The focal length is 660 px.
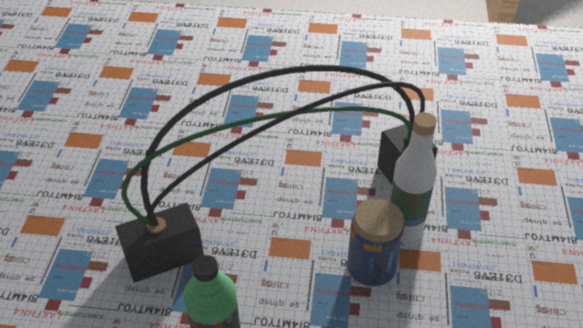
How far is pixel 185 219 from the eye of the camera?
38.17 inches

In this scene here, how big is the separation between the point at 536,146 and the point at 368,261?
1.482 ft

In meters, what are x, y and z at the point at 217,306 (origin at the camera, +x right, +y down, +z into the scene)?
(-0.089, 0.171, 0.783)

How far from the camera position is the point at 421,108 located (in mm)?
1026

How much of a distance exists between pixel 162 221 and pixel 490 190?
0.548 m

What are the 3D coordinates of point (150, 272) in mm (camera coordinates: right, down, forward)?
(-212, 162, 978)

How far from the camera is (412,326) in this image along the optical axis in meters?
0.926

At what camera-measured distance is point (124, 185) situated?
2.956 feet

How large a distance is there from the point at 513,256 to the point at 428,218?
0.144 metres

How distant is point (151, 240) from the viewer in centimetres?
94.2

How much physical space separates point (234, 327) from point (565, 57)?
3.074 ft

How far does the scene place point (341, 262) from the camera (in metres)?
1.006

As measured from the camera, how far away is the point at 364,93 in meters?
1.291

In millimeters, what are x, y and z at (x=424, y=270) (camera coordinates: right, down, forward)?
(203, 162, 994)

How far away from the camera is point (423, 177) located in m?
0.931

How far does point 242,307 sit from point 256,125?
1.293 feet

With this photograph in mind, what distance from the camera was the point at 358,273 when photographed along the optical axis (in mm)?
958
